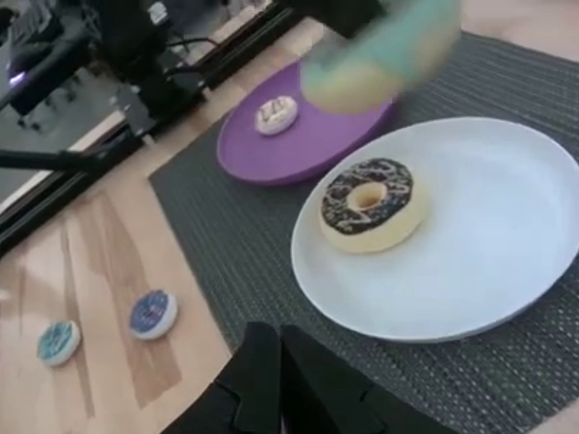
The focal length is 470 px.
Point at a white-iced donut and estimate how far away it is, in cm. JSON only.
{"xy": [278, 114], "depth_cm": 50.3}
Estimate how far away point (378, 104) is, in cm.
21.5
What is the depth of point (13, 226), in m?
0.699
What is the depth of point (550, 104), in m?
0.354
